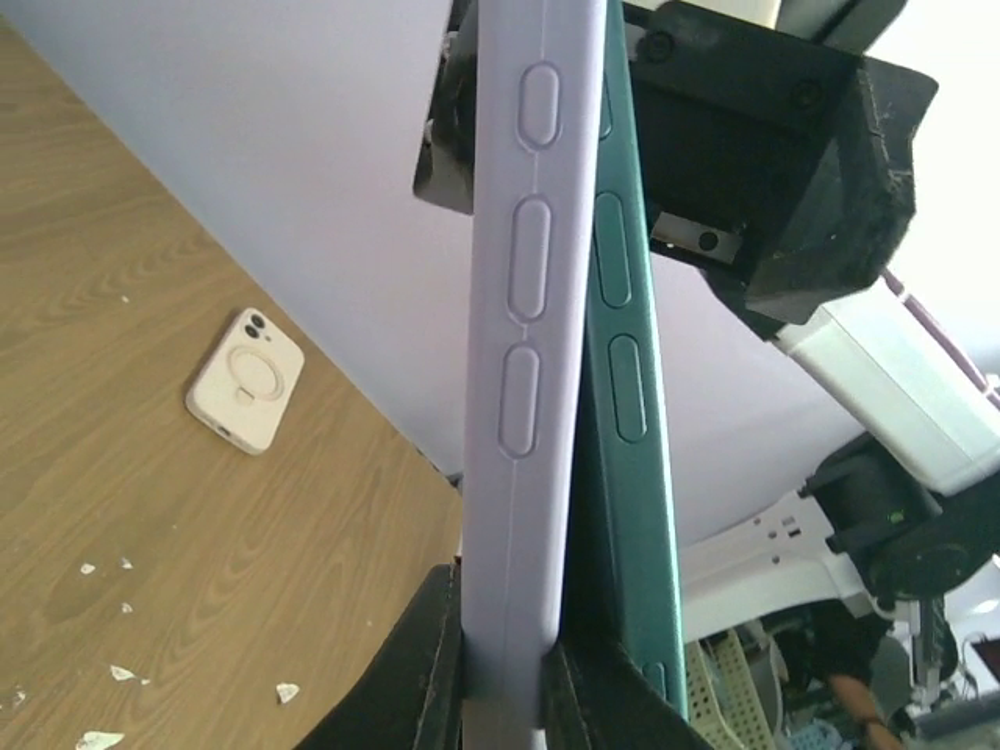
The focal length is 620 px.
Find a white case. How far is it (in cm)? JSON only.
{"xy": [539, 46], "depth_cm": 5.5}
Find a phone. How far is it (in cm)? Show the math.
Position in the image: (241, 391)
Opposite edges: (211, 356), (287, 403)
Apparent size = sqrt((287 - 211)^2 + (403 - 356)^2) = 89 px
Real size ≈ 7.6 cm
Distance = focal length * real size / apparent size = 620 * 7.6 / 89 = 52.9 cm
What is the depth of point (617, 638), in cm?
7.3
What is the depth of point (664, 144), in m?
0.176
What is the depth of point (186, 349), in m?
0.503
